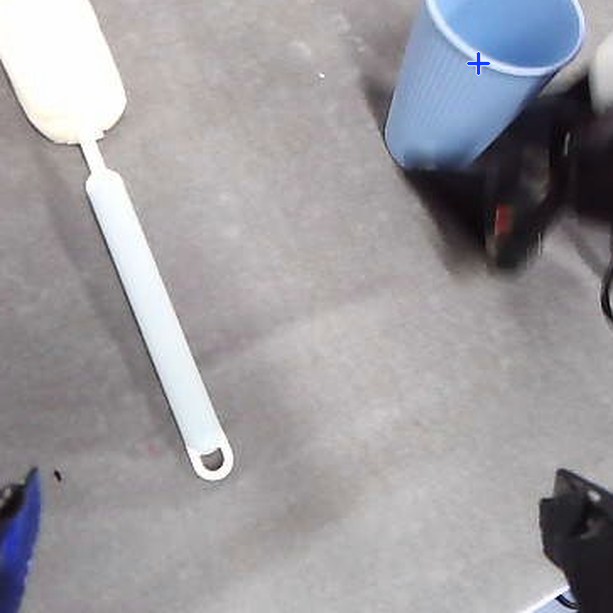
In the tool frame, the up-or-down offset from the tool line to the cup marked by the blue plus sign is 6.9 cm up.
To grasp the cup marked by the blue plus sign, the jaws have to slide right.
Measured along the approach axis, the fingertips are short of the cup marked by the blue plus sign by 27.4 cm.
